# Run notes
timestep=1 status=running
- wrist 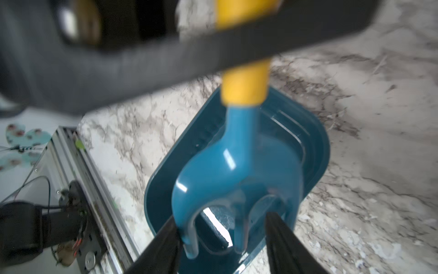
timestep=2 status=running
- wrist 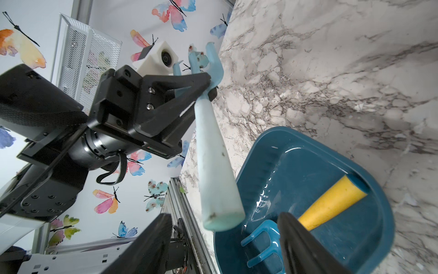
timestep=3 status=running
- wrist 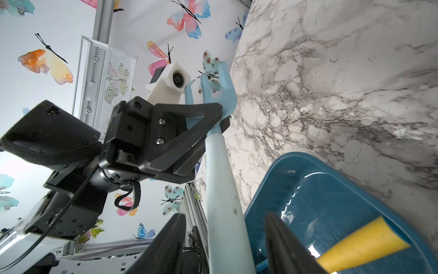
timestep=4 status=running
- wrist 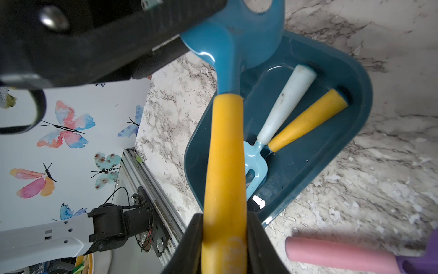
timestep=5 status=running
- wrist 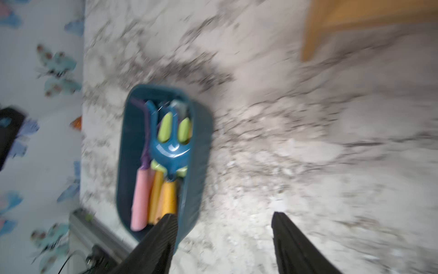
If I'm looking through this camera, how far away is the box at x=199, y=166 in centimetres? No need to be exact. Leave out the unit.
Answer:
22
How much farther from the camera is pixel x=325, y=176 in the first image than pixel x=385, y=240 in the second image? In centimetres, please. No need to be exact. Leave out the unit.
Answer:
9
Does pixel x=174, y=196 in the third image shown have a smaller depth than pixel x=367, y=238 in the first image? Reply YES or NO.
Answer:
NO.
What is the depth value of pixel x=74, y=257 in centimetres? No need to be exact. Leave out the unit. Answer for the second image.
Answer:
31
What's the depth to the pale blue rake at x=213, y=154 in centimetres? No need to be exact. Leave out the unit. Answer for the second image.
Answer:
10
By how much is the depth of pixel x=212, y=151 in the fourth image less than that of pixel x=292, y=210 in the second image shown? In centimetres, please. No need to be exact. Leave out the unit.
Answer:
15
